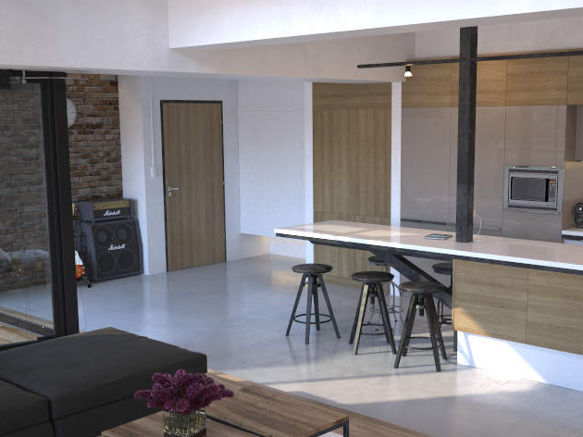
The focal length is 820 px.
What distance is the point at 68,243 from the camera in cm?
631

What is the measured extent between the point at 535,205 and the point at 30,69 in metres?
4.54

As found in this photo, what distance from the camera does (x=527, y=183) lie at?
760cm

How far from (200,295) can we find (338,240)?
2.50 metres

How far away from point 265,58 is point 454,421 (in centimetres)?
345

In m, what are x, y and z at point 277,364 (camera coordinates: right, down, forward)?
(-0.11, 1.14, 6.38)

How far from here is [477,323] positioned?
6.07 meters

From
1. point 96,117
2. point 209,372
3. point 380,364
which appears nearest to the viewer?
point 209,372

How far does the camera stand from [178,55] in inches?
248

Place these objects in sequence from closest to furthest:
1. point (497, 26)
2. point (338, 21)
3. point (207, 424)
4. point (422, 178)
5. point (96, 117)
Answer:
point (207, 424), point (338, 21), point (497, 26), point (422, 178), point (96, 117)

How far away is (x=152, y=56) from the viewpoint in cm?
614

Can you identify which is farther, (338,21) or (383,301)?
(383,301)

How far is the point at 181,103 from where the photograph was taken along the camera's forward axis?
1030 centimetres

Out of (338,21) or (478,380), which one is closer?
(338,21)

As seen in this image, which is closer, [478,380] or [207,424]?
[207,424]

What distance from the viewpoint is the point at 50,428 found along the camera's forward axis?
4.06m

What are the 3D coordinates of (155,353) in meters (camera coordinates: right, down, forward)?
(-0.78, 0.77, 4.69)

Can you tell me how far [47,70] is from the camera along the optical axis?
6.05 meters

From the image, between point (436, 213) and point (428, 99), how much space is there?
3.76ft

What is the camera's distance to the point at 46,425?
159 inches

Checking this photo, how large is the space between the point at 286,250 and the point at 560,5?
760 cm

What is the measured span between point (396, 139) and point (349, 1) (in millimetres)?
3674

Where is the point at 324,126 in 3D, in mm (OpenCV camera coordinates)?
(370, -1031, 9255)
